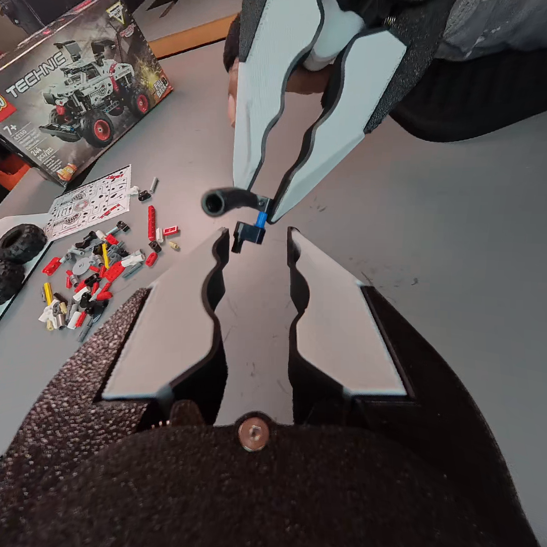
In this picture, how far from the camera is point column 282, row 333 (inches)? Answer: approx. 8.2 in
How far from the camera would you say point column 419, row 266 is (inches)? Answer: approx. 8.1 in
Depth estimate for point column 516, row 101, please. Measure in inches. Answer: approx. 9.3 in
How far apart, point to point, are point column 282, row 333 and point column 419, row 266 (inches)? Answer: approx. 4.5 in
